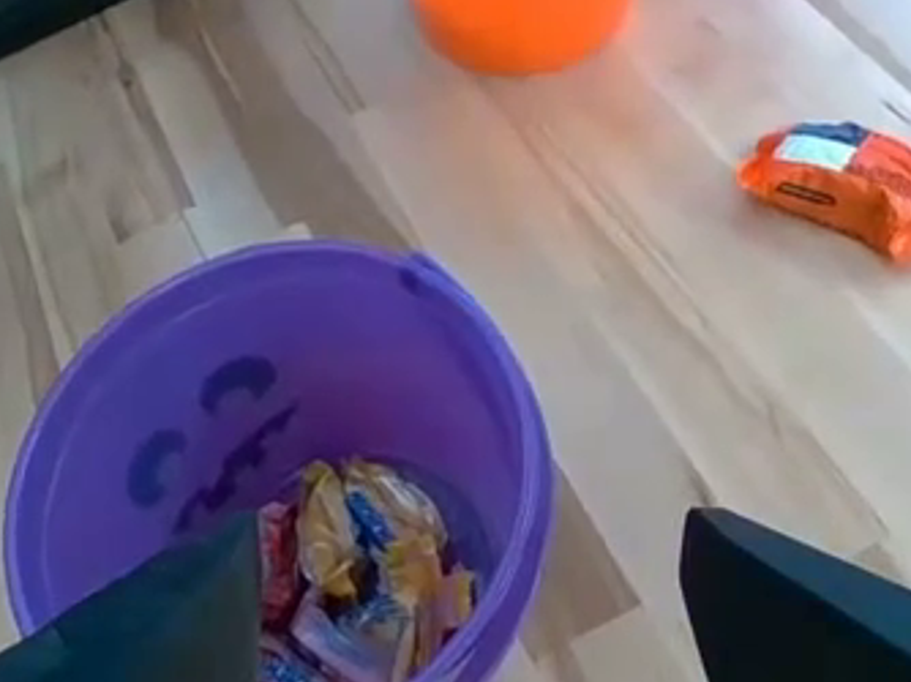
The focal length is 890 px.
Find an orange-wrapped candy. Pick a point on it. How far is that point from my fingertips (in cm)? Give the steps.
Where the fingertips would meet: pixel (494, 549), depth ≈ 10.9 cm
Orange-wrapped candy: pixel (833, 173), depth ≈ 35.0 cm
Forward = object depth - fingertip depth = 35.0 - 10.9 = 24.1 cm
Right of the fingertips ≈ 15.7 cm
Down from the fingertips ≈ -10.7 cm
Straight-line distance = √(forward² + right² + down²) = √(24.1² + 15.7² + (-10.7)²) = 30.7 cm
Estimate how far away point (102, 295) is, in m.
0.426
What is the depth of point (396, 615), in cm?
31.2
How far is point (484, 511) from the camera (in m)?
0.309
